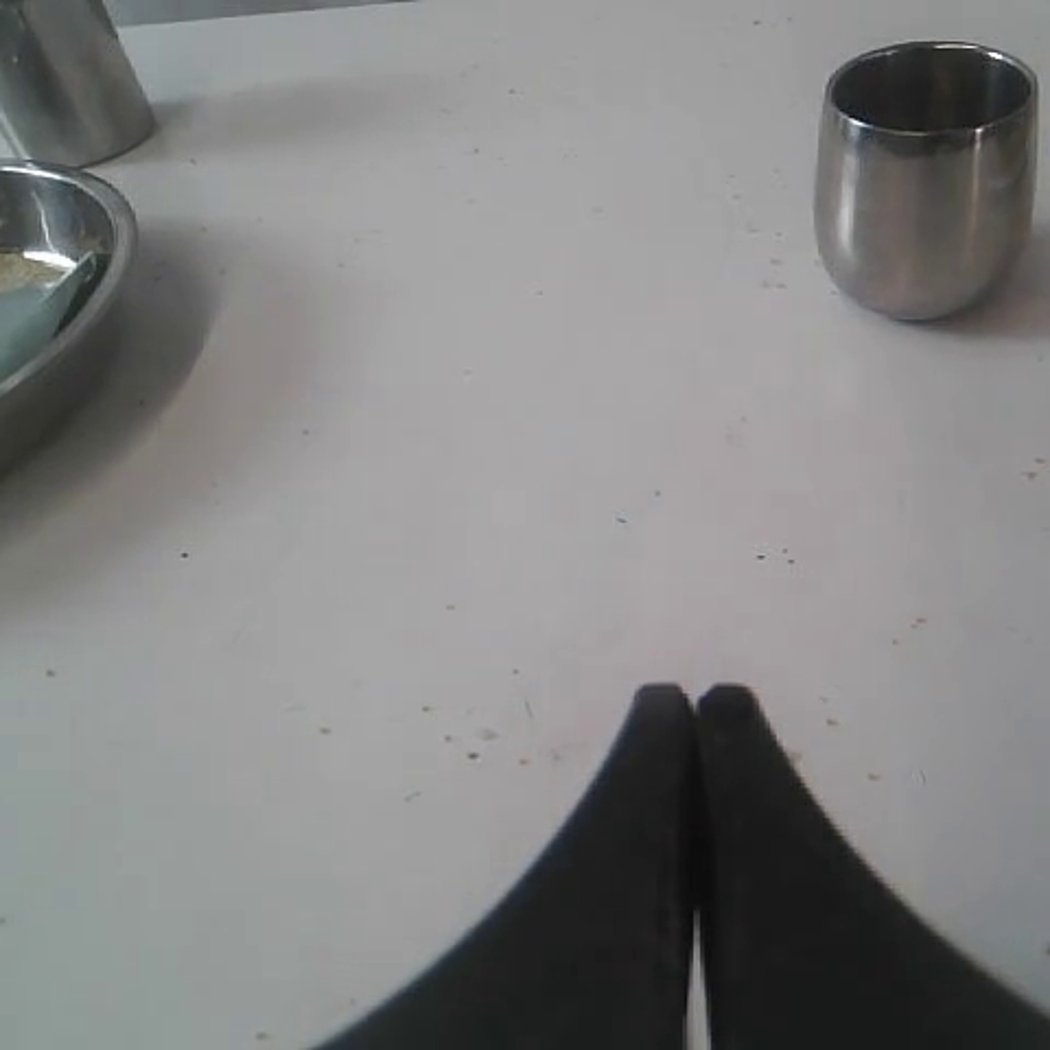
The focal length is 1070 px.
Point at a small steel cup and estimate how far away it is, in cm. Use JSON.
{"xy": [928, 136], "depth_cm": 32.3}
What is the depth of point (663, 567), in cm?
30.3
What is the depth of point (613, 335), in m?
0.39
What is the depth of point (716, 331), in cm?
38.6
